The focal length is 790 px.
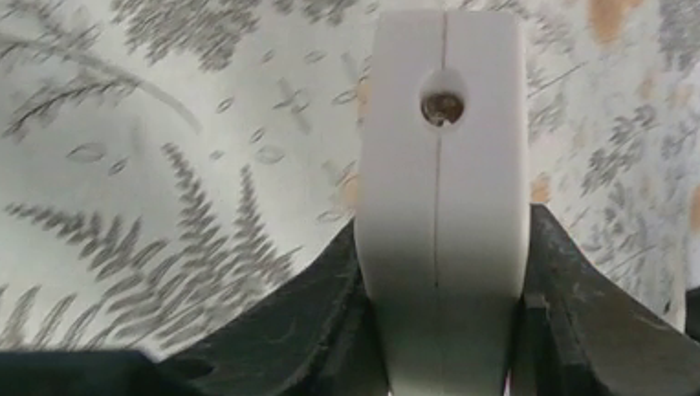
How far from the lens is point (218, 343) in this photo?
0.291 feet

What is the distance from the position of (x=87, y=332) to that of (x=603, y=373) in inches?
6.74

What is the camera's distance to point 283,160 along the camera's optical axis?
25.7 centimetres

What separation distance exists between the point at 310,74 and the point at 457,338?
164 millimetres

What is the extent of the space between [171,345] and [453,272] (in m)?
0.157

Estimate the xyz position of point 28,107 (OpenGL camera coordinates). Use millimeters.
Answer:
(-75, 22, -197)

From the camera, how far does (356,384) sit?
0.092 m

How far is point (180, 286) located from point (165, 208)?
2.4 cm

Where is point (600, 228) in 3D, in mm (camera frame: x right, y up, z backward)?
(142, -17, -434)

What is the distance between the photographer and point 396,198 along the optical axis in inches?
3.67

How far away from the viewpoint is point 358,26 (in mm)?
273

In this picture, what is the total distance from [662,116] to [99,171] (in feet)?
1.251

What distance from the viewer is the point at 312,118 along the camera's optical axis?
26.3cm

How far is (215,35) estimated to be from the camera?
232 mm

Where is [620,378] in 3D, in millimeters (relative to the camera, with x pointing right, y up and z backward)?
(25, -16, -70)

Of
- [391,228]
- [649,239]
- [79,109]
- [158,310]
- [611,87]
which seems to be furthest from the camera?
[649,239]

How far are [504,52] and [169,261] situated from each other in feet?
0.507

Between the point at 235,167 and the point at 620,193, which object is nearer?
the point at 235,167

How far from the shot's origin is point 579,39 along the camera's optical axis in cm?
39.2

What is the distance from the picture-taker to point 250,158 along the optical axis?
0.247 m

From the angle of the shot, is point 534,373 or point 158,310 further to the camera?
point 158,310

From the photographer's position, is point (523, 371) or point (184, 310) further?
point (184, 310)

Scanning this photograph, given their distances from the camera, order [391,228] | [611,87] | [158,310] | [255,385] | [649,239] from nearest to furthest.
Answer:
[255,385], [391,228], [158,310], [611,87], [649,239]
